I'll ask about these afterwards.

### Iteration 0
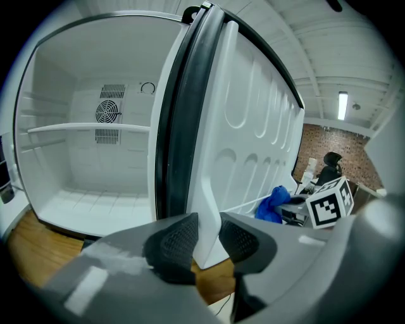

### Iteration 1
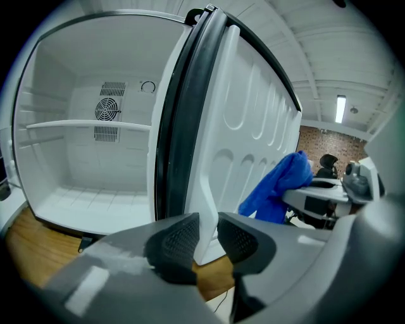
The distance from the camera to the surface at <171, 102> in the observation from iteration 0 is 0.073m.
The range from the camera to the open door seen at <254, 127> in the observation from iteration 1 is 0.147m.
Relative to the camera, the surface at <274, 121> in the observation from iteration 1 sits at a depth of 0.168m.
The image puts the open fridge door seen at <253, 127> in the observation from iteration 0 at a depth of 0.134m.
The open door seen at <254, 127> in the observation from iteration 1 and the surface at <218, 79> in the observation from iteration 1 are 0.100m apart.
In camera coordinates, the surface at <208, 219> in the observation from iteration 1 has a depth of 0.104m.
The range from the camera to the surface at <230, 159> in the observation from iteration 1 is 0.140m.
